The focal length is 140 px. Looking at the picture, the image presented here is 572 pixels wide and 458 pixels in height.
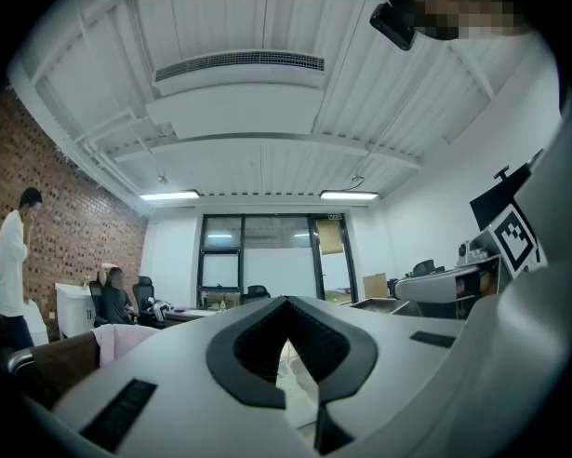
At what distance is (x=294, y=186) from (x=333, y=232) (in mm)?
1749

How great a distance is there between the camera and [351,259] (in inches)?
146.25

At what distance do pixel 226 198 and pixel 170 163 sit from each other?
139.5 centimetres

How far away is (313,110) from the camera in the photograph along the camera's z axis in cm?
108.1

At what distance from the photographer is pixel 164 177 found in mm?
1692

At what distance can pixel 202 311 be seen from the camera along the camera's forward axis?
5.514 feet

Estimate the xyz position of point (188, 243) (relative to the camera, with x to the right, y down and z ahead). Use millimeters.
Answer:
(-2094, 320, 2677)

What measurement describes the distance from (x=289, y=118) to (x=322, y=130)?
32.03 inches

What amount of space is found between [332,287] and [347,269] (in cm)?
66.8

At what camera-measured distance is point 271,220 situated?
3.585 metres

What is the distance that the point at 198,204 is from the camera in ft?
9.489

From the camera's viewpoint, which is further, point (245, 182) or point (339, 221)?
point (339, 221)

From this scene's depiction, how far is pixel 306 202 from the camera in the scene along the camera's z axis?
11.266 feet

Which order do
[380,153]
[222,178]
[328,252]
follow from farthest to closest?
[328,252], [222,178], [380,153]

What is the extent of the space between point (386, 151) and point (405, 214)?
6.626 feet

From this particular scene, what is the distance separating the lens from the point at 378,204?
3.893 metres

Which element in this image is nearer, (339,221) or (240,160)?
(240,160)

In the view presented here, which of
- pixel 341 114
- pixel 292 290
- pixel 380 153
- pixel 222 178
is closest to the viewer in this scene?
pixel 341 114

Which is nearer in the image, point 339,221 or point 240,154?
point 240,154

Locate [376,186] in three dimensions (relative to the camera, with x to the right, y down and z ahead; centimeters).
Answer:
(234.6, -109.4, 319.1)

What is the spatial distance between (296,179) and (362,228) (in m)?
2.469

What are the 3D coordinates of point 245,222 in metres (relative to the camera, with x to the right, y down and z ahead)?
(-1.024, -0.173, 3.440)

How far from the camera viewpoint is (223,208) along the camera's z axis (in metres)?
3.198
